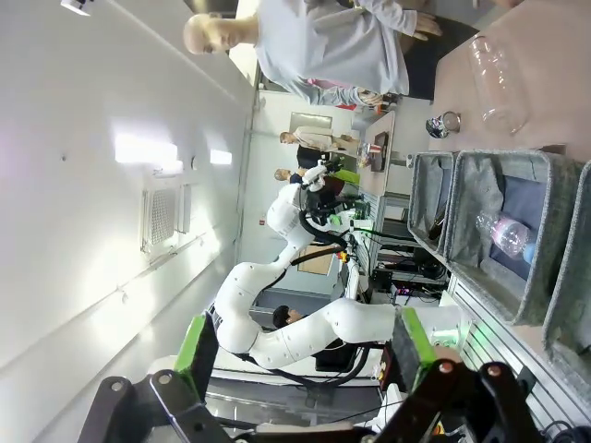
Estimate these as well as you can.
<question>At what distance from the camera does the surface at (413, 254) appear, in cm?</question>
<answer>250</answer>
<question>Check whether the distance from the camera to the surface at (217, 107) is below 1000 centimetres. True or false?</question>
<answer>True.</answer>
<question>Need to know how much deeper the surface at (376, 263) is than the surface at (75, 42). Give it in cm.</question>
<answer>94</answer>
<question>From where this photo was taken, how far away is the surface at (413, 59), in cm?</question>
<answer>94</answer>
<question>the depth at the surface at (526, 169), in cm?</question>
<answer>44</answer>
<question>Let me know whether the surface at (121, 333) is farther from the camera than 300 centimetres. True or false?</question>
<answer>False.</answer>
